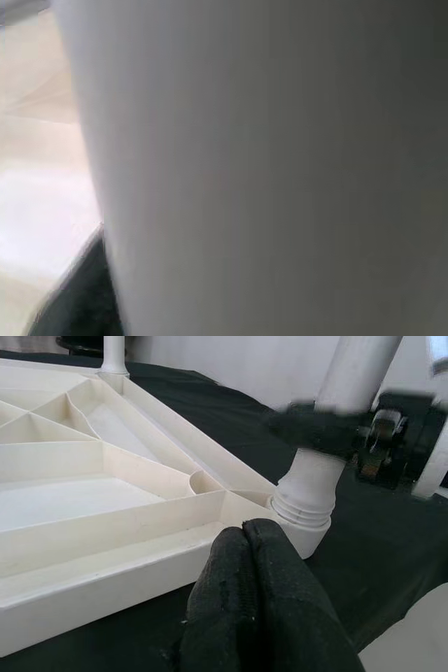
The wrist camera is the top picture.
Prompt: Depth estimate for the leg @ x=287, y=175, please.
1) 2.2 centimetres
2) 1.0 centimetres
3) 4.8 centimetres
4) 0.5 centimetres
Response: 3

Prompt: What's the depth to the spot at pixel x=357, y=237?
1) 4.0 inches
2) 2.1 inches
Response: 2

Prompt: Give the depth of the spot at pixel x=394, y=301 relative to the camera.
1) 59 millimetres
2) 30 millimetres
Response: 1

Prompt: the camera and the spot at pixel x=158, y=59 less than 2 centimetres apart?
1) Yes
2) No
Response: 2

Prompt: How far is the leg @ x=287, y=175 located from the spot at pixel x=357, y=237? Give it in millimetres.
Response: 13 millimetres

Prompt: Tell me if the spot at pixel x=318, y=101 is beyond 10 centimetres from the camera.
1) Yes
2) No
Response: 2

